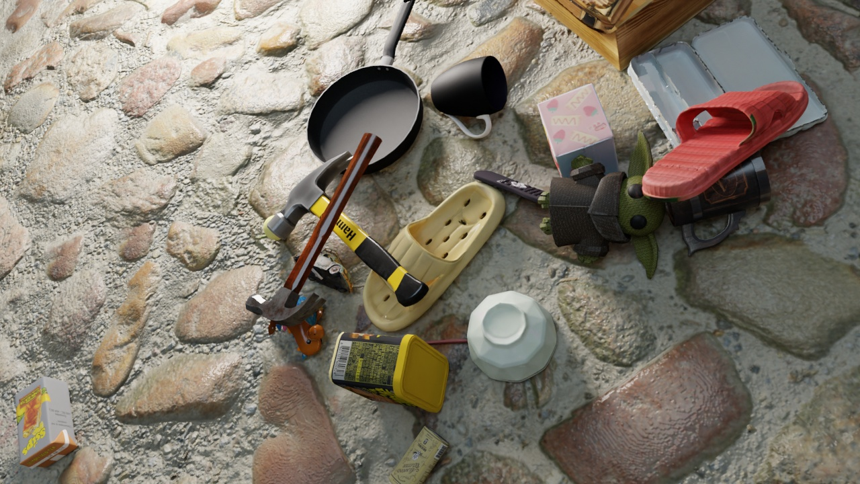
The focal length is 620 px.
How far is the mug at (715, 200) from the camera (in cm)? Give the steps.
Opposite edges: (673, 224), (767, 171)
True size ~ 13.2 cm
Size in pixels = sqrt((767 - 673)**2 + (224 - 171)**2) = 108 px
Distance from the camera = focal length * true size / size in pixels = 620 * 13.2 / 108 = 75.8 cm
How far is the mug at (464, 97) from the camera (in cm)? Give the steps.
Opposite edges: (475, 58), (475, 138)
True size ~ 12.4 cm
Size in pixels = 138 - 58 = 80 px
Distance from the camera = focal length * true size / size in pixels = 620 * 12.4 / 80 = 96.1 cm
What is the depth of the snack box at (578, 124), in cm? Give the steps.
Opposite edges: (580, 86), (606, 173)
True size ~ 12.3 cm
Size in pixels = sqrt((606 - 580)**2 + (173 - 86)**2) = 91 px
Distance from the camera = focal length * true size / size in pixels = 620 * 12.3 / 91 = 83.8 cm
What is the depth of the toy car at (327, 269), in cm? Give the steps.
Opposite edges: (310, 272), (353, 288)
True size ~ 6.8 cm
Size in pixels = sqrt((353 - 310)**2 + (288 - 272)**2) = 46 px
Distance from the camera = focal length * true size / size in pixels = 620 * 6.8 / 46 = 91.7 cm
